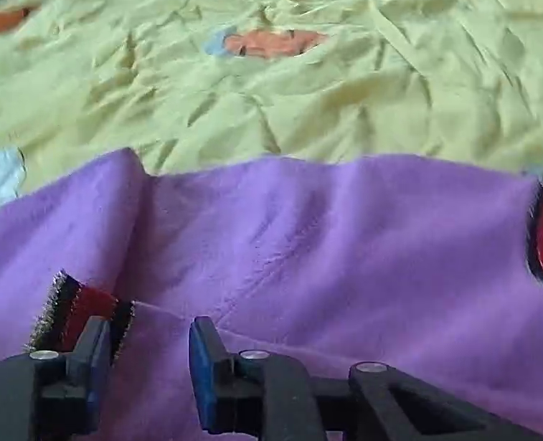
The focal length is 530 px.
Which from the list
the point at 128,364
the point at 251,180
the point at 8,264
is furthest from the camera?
the point at 251,180

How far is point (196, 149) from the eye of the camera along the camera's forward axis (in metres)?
0.296

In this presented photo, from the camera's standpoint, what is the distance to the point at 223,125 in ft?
1.023

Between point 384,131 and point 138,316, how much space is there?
17.8cm

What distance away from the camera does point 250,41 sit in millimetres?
397

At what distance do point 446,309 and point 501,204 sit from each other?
70 millimetres

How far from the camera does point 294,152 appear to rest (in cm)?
29.0

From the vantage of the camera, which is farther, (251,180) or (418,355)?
(251,180)

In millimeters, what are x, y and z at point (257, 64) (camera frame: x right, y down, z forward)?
(-7, -110, 369)

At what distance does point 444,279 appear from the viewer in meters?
0.209

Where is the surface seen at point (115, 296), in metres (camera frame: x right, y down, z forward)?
(-0.062, 0.031, 0.208)

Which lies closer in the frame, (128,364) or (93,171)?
(128,364)

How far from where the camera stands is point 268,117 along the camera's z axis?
316 mm

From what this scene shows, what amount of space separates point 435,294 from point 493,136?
13.2cm

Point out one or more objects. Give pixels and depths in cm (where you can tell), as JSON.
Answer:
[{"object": "purple fleece garment", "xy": [300, 269], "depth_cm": 21.7}, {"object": "striped cuff", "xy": [78, 313]}, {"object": "crumpled yellow quilt", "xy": [229, 83], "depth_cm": 34.9}]

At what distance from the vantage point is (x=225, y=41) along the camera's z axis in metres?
0.397

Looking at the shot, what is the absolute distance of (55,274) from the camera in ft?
0.651

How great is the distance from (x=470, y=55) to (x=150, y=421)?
0.339 metres
